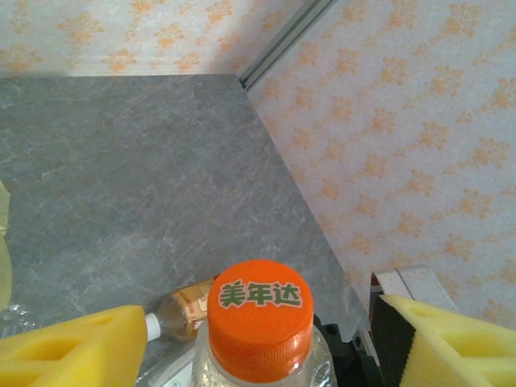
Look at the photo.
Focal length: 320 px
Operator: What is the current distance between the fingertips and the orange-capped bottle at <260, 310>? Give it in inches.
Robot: approx 0.4 inches
